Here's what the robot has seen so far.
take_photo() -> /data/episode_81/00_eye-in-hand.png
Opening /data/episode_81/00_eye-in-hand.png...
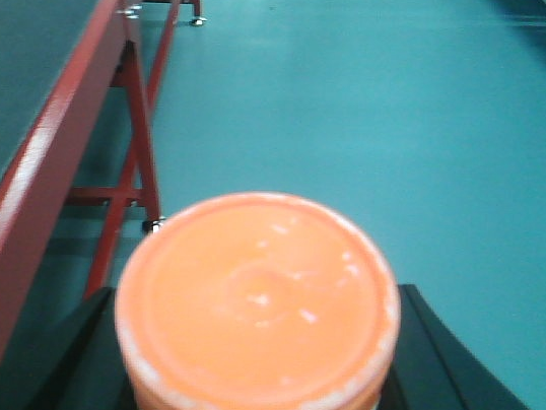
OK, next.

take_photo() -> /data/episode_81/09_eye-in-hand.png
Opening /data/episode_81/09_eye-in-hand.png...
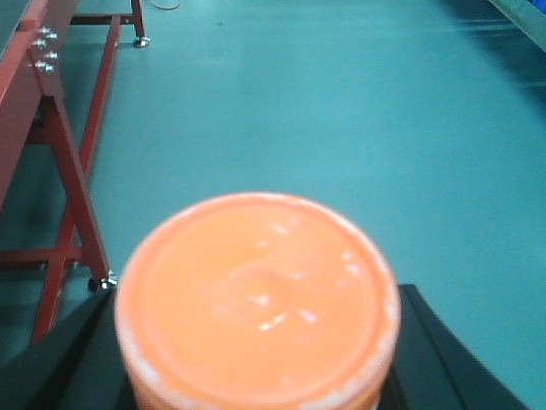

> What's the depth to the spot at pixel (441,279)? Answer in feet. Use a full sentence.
The distance from the camera to the spot at pixel (441,279) comes out to 4.8 feet.
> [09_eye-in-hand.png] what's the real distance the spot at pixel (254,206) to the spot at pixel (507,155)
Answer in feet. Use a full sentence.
The vector from the spot at pixel (254,206) to the spot at pixel (507,155) has a length of 6.4 feet.
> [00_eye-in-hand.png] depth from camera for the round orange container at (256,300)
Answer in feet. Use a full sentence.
The camera sees the round orange container at (256,300) at a depth of 0.3 feet.
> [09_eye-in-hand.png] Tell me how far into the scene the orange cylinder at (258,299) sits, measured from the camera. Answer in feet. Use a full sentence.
Along the camera's viewing axis, the orange cylinder at (258,299) is 0.3 feet out.
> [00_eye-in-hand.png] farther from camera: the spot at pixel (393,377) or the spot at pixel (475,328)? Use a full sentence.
Of the two, the spot at pixel (393,377) and the spot at pixel (475,328), the farther is the spot at pixel (475,328).
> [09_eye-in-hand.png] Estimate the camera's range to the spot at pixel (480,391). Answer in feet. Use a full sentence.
Along the camera's viewing axis, the spot at pixel (480,391) is 0.3 feet out.
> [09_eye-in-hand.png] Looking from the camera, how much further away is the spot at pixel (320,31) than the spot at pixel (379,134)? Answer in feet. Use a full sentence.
With the spot at pixel (379,134) set to zero depth, the spot at pixel (320,31) sits at 1.7 feet.
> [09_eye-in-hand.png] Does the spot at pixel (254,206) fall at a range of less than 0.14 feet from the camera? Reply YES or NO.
NO
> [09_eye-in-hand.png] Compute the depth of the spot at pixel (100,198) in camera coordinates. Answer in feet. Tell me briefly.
The spot at pixel (100,198) sits 5.1 feet from the camera.
